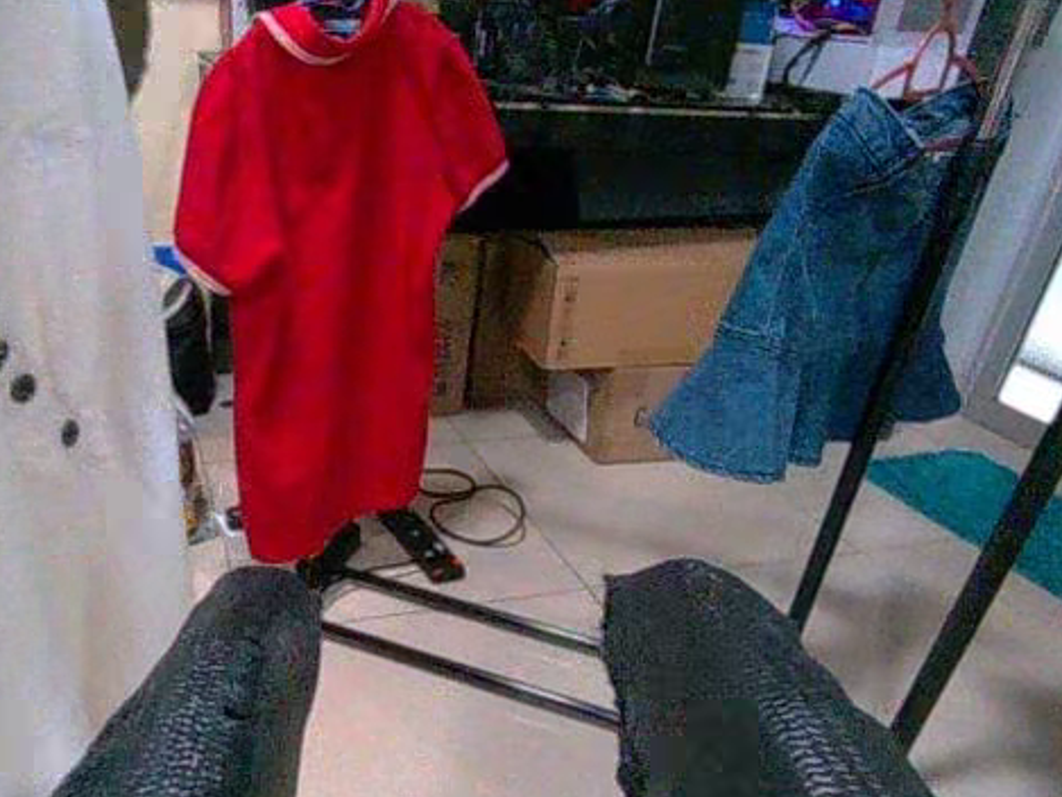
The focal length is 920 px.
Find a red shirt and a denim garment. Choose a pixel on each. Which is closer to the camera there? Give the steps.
Red shirt: at (338, 155), depth ≈ 101.4 cm
Denim garment: at (811, 320), depth ≈ 80.7 cm
Comparison: 80.7 < 101.4
Closer: denim garment
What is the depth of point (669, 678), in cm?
8.3
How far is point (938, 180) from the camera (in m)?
0.819
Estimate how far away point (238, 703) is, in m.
0.071
